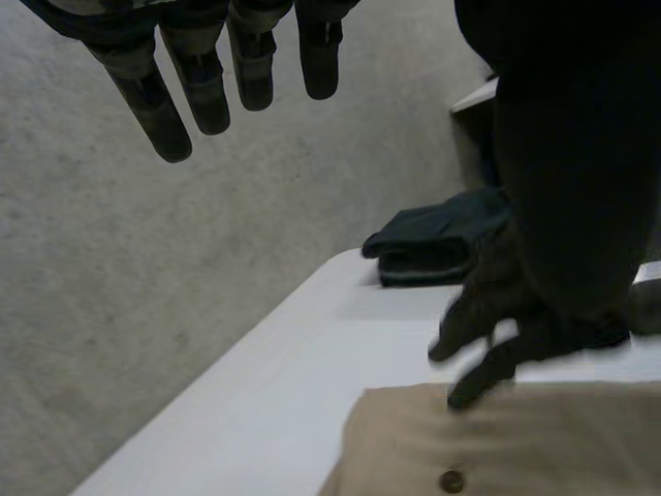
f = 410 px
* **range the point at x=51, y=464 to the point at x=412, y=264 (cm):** 56.4
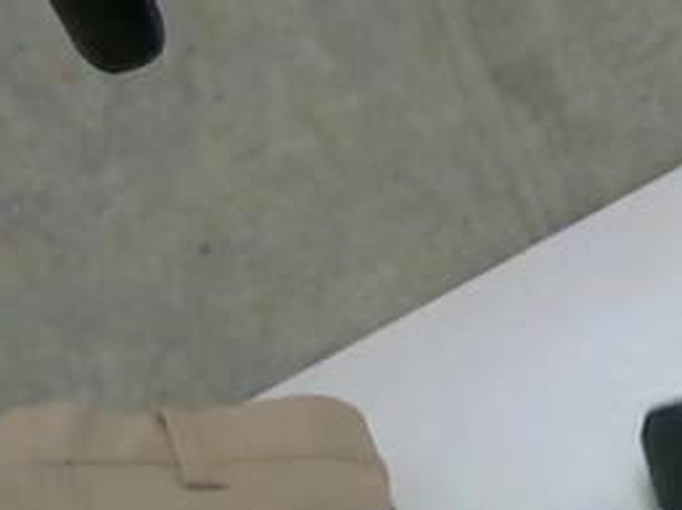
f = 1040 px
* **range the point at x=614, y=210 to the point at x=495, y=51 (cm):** 13.5
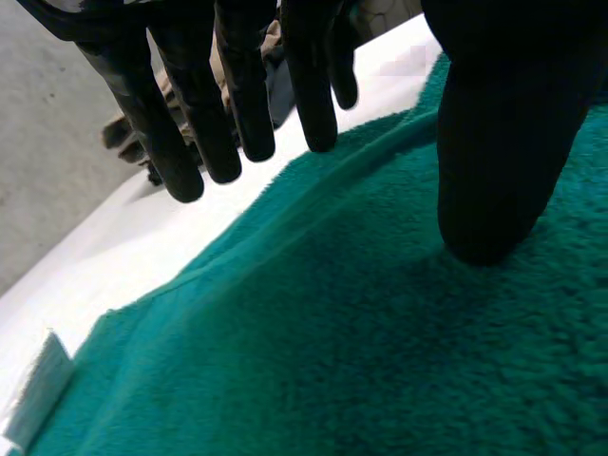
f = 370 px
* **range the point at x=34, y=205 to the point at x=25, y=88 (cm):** 22.9
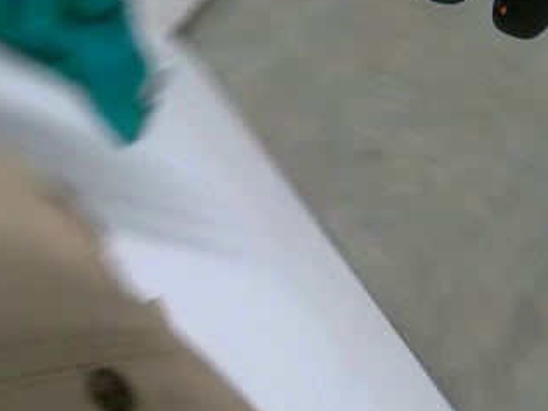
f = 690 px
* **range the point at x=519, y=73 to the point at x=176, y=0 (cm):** 46.4
